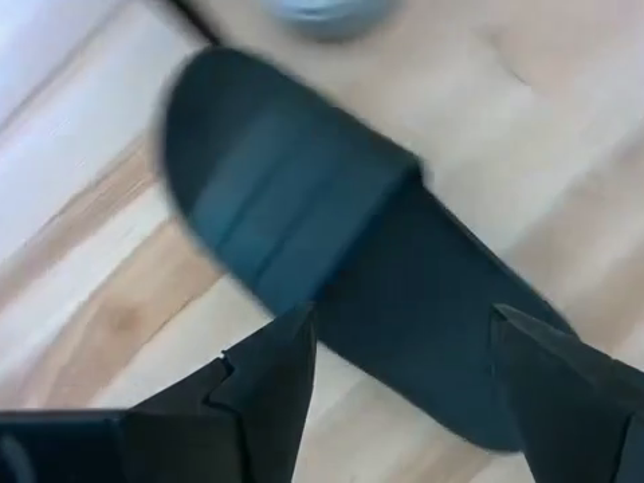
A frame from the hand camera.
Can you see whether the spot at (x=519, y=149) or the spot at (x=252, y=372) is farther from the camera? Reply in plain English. The spot at (x=519, y=149) is the farther one.
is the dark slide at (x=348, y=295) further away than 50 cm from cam no
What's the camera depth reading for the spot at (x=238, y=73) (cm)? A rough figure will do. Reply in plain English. That's 20 cm.
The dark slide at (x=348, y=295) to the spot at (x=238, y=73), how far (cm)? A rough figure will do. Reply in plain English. approx 11 cm
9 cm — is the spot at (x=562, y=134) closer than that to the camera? no
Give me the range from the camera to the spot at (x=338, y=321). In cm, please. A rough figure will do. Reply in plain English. Depth: 21 cm.
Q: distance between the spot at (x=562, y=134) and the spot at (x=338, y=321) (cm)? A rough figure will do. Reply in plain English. My estimate is 15 cm.
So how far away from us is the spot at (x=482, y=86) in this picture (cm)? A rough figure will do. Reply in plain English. Roughly 22 cm from the viewpoint.
